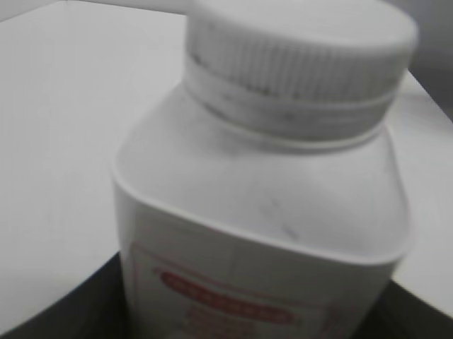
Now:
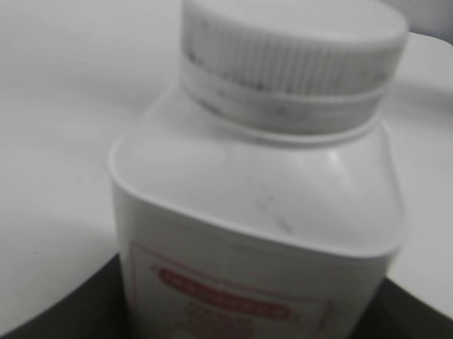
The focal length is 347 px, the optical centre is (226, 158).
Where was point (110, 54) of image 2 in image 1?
[71, 90]
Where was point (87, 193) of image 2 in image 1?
[61, 225]
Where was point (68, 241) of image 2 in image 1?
[48, 270]
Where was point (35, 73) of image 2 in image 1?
[1, 117]
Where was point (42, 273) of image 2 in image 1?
[27, 300]
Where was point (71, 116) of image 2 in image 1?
[39, 155]
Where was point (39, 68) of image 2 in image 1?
[4, 112]
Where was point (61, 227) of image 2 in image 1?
[40, 259]
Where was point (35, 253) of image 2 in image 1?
[19, 284]
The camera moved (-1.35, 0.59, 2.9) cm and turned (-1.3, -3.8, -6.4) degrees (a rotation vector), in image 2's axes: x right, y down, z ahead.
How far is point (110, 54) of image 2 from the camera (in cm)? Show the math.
Match in image 1: (71, 90)
Lens distortion: small
Without the rotation = (71, 90) rotated by (1.3, 3.8, 6.4) degrees = (106, 68)
Disparity in y = 68 - 54 = 14 px
Pixels from centre = 68 - 158 = -90 px
Depth = (focal length · move down - pixels from centre · move ahead) / disparity = (347 · 0.59 - (-90) · 2.9) / 14 = (204.73 - (-261)) / 14 = 465.73 / 14 = 33.3 cm
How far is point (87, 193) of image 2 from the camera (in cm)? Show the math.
Match in image 1: (61, 225)
Lens distortion: small
Without the rotation = (61, 225) rotated by (1.3, 3.8, 6.4) degrees = (83, 198)
Disparity in y = 198 - 193 = 5 px, too small to triangulate
Depth by eye ≈ 18.0 cm
